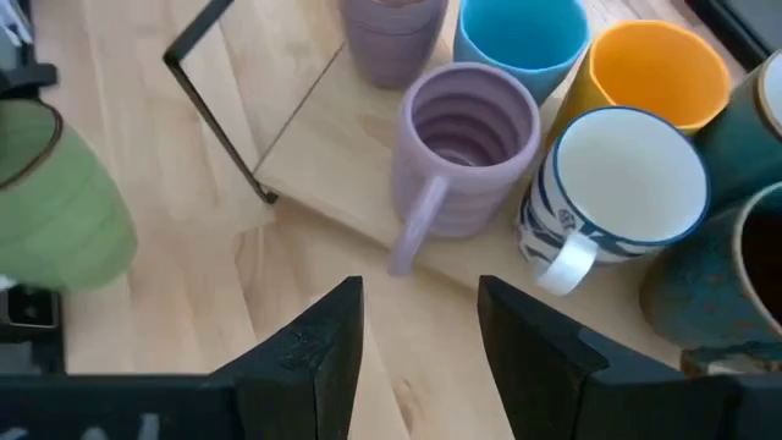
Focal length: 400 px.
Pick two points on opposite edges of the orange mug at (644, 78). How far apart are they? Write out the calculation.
Real size ≈ 9.4 cm
Opposite edges: (573, 84), (727, 73)
Apparent size = √((727 - 573)² + (84 - 73)²) = 154 px
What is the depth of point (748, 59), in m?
0.434
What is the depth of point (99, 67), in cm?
43.6
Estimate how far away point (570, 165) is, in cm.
22.1
